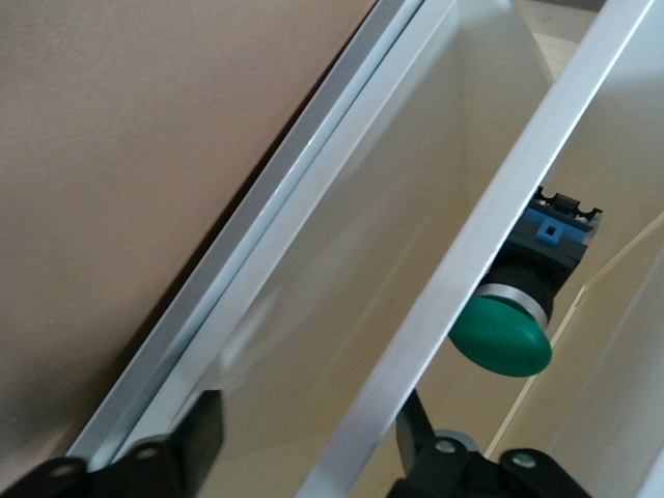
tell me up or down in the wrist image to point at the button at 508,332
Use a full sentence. Pointing the TCP at the button at 508,332 means moving it in the image up.
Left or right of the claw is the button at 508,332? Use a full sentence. To center on the button at 508,332, the arm must translate right.
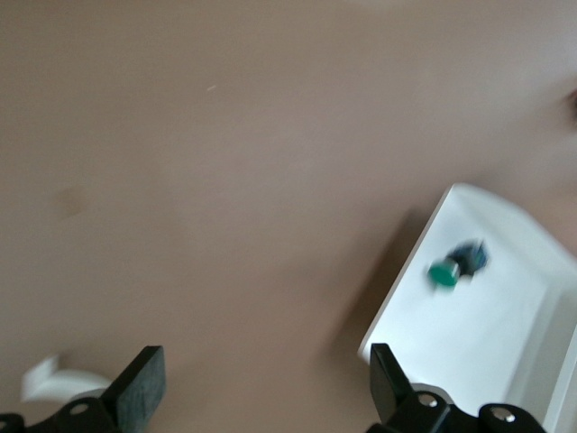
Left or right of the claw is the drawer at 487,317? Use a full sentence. To center on the drawer at 487,317, the arm must translate right.
